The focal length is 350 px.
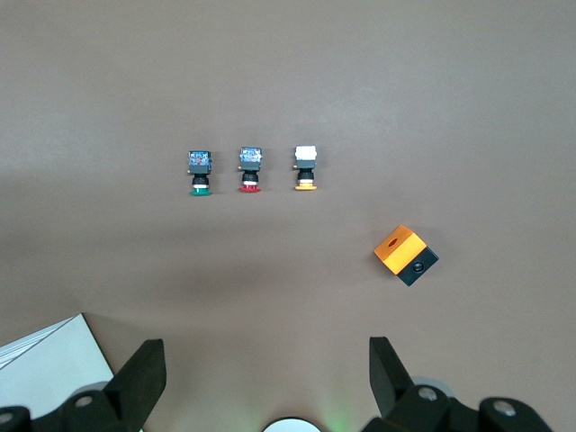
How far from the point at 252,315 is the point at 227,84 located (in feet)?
1.439

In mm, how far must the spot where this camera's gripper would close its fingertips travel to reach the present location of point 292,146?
508

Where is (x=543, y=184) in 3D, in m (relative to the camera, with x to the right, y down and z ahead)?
(0.467, -0.060, 0.637)

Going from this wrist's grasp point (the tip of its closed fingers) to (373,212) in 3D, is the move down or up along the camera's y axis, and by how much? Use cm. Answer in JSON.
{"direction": "up", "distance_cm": 6.8}

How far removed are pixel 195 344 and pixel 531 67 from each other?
2.652 feet

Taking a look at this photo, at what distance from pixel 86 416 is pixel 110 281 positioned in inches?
25.91

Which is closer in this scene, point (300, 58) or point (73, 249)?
point (300, 58)

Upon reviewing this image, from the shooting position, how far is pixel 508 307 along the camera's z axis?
0.680 metres

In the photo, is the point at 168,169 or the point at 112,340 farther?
the point at 112,340

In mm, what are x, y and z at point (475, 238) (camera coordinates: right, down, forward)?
(352, 39, 657)

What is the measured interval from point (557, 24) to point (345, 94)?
376 mm

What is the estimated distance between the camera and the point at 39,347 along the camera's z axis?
22.53 inches

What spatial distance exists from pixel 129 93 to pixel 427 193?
1.881ft

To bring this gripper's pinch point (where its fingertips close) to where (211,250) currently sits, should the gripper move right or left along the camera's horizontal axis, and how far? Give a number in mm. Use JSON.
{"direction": "left", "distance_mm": 141}

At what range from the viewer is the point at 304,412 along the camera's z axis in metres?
0.727

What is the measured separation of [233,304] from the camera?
68.6 centimetres

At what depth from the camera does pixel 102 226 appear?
0.663 m

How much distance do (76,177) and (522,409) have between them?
2.408 feet

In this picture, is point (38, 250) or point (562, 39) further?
point (38, 250)

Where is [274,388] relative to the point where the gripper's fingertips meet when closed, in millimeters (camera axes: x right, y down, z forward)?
(-20, 294, 554)

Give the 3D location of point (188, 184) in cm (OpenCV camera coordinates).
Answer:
(-18.9, -6.0, 64.8)

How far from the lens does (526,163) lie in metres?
0.631

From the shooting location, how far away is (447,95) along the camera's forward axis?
614 mm

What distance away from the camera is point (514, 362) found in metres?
0.700

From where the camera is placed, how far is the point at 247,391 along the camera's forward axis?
2.360 feet
